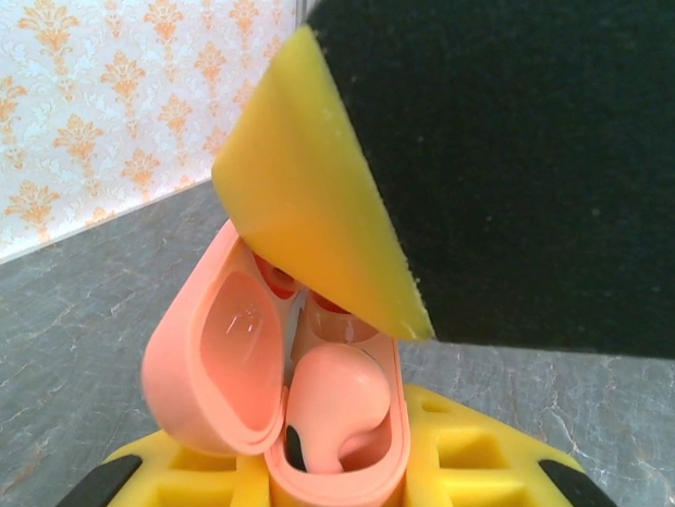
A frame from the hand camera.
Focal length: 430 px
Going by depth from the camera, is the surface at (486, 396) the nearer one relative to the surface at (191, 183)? yep
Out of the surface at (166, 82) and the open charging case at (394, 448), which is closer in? the open charging case at (394, 448)
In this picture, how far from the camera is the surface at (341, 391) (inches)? approximately 2.5 in
